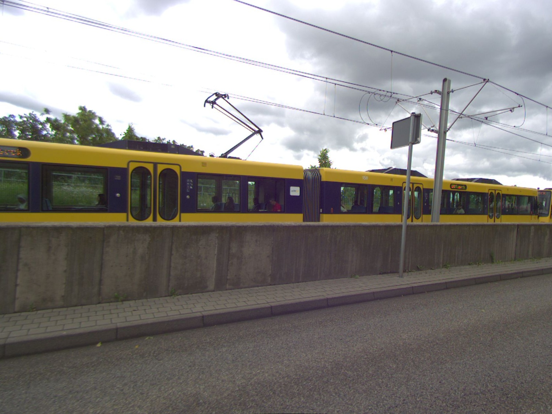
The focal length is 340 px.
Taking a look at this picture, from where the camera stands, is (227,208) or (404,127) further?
(227,208)

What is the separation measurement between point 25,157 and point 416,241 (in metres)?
9.57

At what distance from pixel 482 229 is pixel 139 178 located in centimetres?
1054

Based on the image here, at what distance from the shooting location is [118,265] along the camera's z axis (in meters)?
4.78

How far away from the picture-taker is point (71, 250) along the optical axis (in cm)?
457

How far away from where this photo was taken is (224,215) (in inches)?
435

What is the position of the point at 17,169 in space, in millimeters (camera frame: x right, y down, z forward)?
(-7689, -1073, 10539)

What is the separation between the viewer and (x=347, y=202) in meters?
13.5

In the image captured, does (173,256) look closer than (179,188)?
Yes

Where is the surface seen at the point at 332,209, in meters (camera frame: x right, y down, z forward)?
(2.24, 0.11, 13.44)

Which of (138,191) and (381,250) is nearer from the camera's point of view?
(381,250)

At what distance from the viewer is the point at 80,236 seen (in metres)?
4.64

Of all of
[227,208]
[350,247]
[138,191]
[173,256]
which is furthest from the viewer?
[227,208]

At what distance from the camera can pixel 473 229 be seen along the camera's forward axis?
8720 mm

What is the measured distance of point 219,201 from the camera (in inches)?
431

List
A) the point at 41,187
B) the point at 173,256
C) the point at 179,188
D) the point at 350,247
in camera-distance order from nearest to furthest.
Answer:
the point at 173,256
the point at 350,247
the point at 41,187
the point at 179,188

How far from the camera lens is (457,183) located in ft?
57.0

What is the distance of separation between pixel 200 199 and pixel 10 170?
18.3ft

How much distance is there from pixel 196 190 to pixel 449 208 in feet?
42.0

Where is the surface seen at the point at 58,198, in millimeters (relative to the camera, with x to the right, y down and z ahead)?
(-5587, -207, 9032)

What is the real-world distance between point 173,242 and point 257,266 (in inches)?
57.2

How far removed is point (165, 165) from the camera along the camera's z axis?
10.1 m

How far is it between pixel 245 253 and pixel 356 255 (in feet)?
7.98
